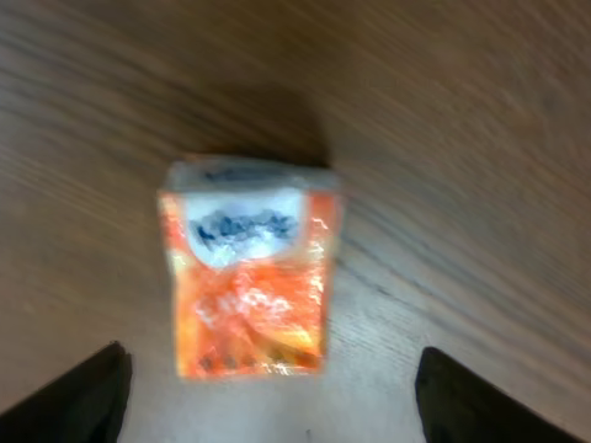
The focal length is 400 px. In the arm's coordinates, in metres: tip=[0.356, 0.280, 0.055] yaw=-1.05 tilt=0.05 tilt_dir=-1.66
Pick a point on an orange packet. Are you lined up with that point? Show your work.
Orange packet: pixel (248, 209)
Where the gripper would land: (266, 275)
Gap right in the picture ~ -0.005 m
Gap up in the picture ~ 0.023 m
Picture right, in the arm's axes = (cos(yaw), sin(yaw)) = (cos(-1.05), sin(-1.05)) = (0.498, -0.867)
Picture up, in the arm's axes = (-sin(yaw), cos(yaw)) = (0.867, 0.498)
Move = gap right * picture right + gap up * picture up = -0.005 * (0.498, -0.867) + 0.023 * (0.867, 0.498) = (0.017, 0.016) m
Goal = tip + move = (0.356, 0.280) + (0.017, 0.016) = (0.373, 0.296) m
Length of the move = sqrt(0.017**2 + 0.016**2) = 0.023 m
Lined up (within 0.02 m)? 0.023 >= 0.02, so no
